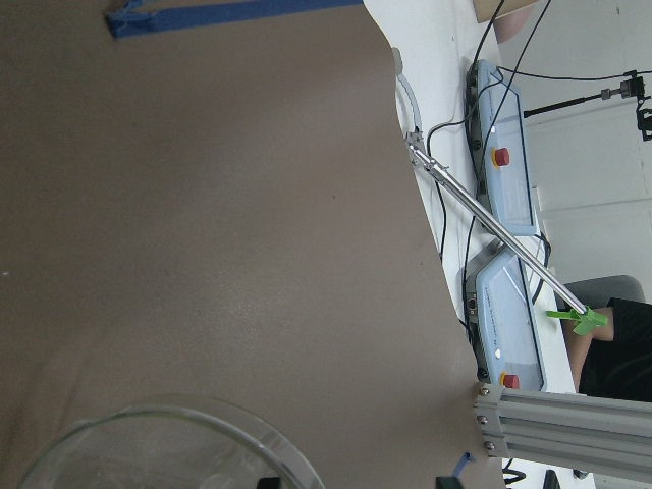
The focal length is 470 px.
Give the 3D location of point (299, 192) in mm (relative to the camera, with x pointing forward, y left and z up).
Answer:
(295, 17, 34)

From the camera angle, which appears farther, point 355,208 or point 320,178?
point 355,208

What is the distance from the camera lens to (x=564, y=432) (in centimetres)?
41.4

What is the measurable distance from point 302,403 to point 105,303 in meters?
0.134

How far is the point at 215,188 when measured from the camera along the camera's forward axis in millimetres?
245

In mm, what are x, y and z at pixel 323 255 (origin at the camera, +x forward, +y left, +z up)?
(308, 2, -6)

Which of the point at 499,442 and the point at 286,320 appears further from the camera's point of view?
the point at 499,442

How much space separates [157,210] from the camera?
0.218 metres

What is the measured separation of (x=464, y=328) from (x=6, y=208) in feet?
2.130

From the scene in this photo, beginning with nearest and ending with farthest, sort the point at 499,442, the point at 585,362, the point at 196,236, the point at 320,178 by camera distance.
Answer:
the point at 196,236 < the point at 320,178 < the point at 499,442 < the point at 585,362

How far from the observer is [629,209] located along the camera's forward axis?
7.114 feet

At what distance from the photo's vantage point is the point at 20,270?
0.564 feet

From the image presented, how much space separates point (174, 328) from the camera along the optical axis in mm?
219

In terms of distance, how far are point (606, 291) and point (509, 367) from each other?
1.040m

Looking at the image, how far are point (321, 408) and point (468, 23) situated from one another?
78.3 cm

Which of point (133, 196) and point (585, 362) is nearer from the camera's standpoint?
point (133, 196)

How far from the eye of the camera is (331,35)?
0.335 m

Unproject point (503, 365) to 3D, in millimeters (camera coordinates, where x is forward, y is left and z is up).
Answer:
(746, -280, -187)

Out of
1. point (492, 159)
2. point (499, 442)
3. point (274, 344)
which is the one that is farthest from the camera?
point (492, 159)

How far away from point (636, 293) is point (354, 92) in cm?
157.4

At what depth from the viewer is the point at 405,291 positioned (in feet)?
1.258

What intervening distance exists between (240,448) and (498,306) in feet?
2.093

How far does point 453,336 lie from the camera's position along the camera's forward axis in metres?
0.442
